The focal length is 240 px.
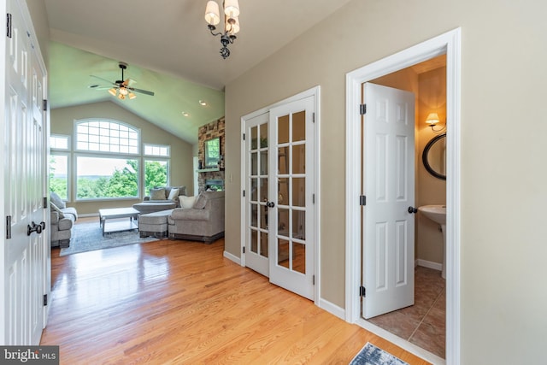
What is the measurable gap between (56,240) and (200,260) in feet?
8.73

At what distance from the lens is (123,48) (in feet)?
9.15

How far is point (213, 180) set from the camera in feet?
26.1

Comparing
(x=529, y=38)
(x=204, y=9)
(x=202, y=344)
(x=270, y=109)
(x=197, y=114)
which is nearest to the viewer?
(x=529, y=38)

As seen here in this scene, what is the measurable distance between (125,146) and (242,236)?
760 cm

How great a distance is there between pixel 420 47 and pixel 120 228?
21.3 ft

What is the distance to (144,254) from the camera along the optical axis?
3.89m

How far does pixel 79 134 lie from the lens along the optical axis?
782 cm

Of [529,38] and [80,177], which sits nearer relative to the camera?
[529,38]

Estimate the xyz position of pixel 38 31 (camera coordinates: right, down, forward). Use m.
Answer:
(-1.78, -1.15, 1.79)

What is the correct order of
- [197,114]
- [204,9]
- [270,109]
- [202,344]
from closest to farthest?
[202,344] → [204,9] → [270,109] → [197,114]

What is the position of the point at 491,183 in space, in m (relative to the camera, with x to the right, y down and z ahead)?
(1.21, 0.00, 1.31)

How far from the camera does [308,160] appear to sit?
7.86ft

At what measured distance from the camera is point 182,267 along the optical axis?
131 inches

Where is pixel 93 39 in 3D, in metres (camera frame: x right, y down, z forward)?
(-2.00, -1.59, 2.62)

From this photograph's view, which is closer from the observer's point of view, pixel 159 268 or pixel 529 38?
pixel 529 38

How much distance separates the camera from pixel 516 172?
1233 mm

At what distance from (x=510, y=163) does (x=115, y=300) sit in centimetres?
336

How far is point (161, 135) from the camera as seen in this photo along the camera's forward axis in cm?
947

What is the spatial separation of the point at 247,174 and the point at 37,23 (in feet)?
7.65

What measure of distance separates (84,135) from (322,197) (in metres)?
9.02

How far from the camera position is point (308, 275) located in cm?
242

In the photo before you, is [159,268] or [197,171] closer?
[159,268]
